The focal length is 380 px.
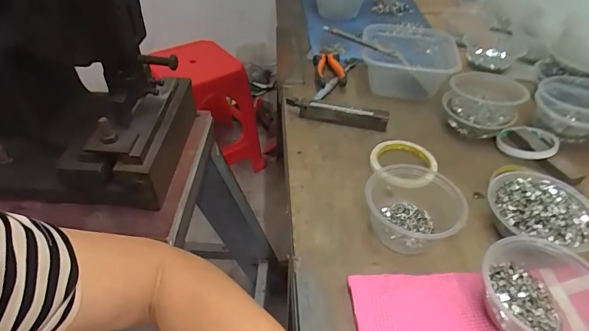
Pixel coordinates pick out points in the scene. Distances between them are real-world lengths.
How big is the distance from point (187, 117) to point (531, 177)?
1.815 feet

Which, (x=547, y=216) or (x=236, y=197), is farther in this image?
(x=236, y=197)

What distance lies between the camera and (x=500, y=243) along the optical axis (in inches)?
15.57

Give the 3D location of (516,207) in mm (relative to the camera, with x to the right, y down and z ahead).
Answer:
(263, 50, 452)

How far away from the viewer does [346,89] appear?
71.2 cm

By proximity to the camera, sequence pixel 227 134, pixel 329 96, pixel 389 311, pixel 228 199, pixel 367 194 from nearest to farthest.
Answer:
pixel 389 311
pixel 367 194
pixel 329 96
pixel 228 199
pixel 227 134

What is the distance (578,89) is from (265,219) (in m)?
1.083

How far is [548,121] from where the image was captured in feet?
1.990

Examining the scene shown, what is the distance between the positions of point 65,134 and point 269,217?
39.07 inches

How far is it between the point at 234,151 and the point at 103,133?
1019mm

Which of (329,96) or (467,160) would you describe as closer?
(467,160)

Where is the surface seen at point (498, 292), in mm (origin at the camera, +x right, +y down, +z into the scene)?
(208, 130, 389)

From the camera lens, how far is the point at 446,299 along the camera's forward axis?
0.411 meters

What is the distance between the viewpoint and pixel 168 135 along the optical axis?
70.4cm

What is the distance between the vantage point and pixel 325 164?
58.3cm

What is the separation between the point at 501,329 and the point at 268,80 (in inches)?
58.78

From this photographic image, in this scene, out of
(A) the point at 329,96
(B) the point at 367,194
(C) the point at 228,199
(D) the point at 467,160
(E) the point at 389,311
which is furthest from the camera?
(C) the point at 228,199

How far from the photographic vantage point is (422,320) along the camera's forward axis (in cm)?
39.0

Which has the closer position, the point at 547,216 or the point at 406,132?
the point at 547,216

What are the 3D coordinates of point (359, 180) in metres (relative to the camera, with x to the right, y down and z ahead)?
(0.093, 0.022, 0.546)

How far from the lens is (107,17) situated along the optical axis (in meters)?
0.470

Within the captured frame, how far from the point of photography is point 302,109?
0.640 m

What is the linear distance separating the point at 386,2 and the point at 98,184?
802 mm
